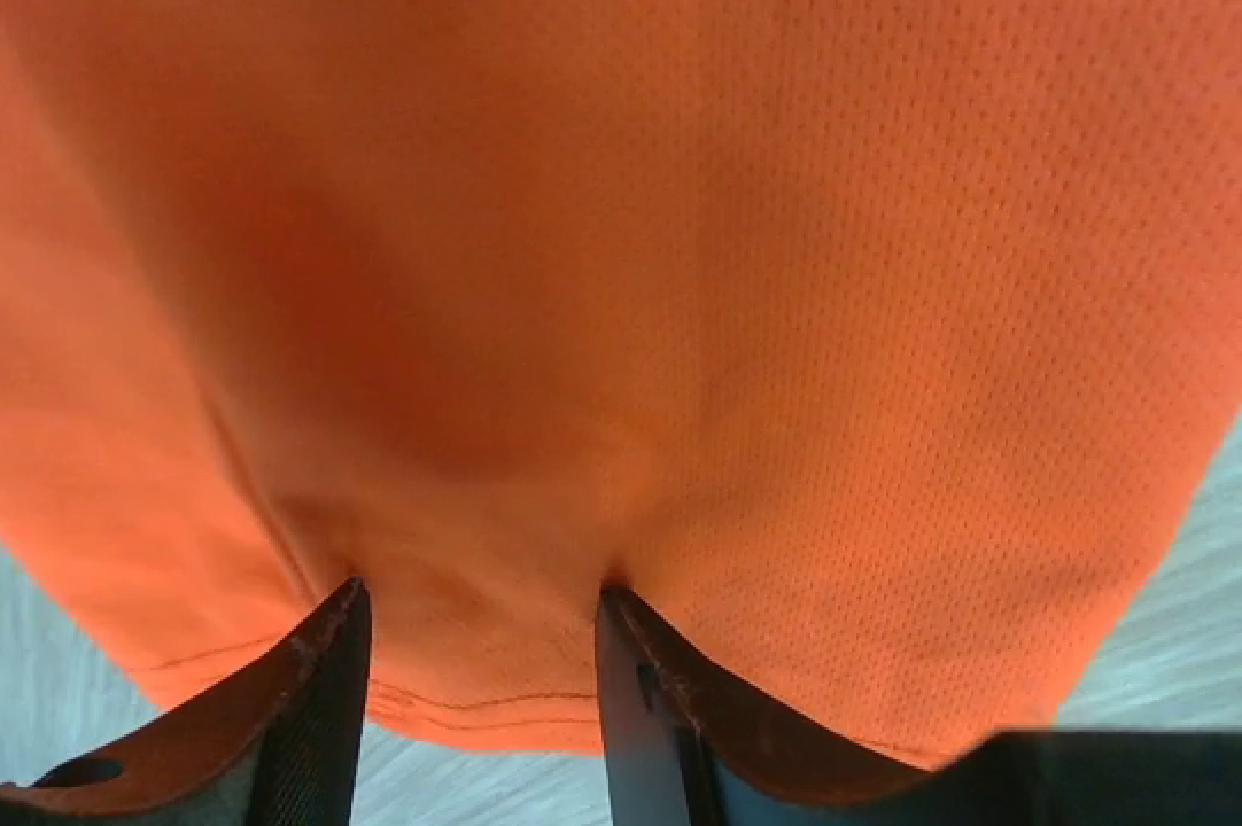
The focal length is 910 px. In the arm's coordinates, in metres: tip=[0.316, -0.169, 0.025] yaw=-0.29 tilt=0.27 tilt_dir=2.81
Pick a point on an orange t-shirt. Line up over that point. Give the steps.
Orange t-shirt: at (770, 278)
Where the gripper would land: (496, 578)
Gap right in the image ≈ 0.031 m
Gap up in the image ≈ 0.065 m
Image right, in the arm's axes = (cos(yaw), sin(yaw)) = (cos(-0.29), sin(-0.29)) = (0.958, -0.286)
Image up, in the arm's axes = (-sin(yaw), cos(yaw)) = (0.286, 0.958)
Move = gap right × image right + gap up × image up = 0.031 × (0.958, -0.286) + 0.065 × (0.286, 0.958) = (0.048, 0.053) m
Goal = tip + move = (0.316, -0.169) + (0.048, 0.053) = (0.364, -0.116) m
Distance to move = √(0.048² + 0.053²) = 0.072 m
Lined up to begin with (within 0.02 m)? 0.072 ≥ 0.02, so no
